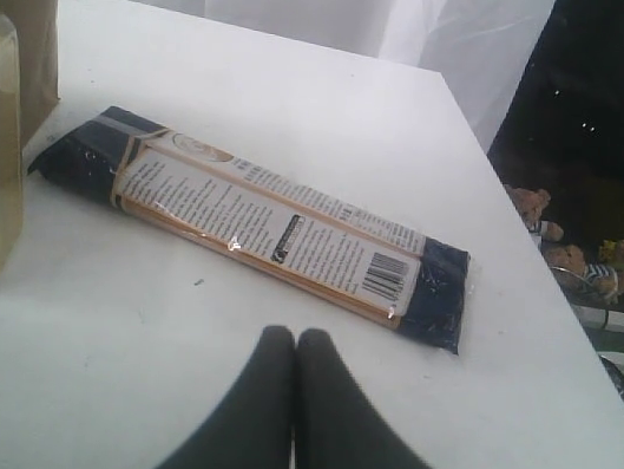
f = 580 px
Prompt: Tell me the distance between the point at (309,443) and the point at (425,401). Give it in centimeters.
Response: Close to 26 centimeters.

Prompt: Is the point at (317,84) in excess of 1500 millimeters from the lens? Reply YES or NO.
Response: NO

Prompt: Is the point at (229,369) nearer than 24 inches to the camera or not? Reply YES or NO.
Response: YES

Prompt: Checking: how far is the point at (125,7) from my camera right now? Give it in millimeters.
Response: It's about 645 millimeters away.

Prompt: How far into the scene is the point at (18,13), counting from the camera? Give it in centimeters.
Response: Estimated at 35 centimeters.

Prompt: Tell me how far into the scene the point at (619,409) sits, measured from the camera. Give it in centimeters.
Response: Close to 36 centimeters.

